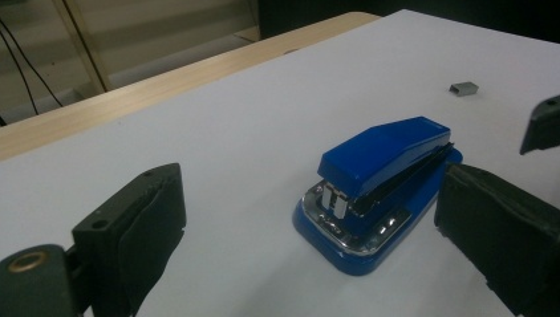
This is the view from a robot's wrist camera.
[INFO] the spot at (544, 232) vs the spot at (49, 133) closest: the spot at (544, 232)
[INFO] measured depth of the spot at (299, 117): 26.4 centimeters
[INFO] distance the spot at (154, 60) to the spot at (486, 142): 144.3 centimeters
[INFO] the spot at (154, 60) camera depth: 136.7 centimeters
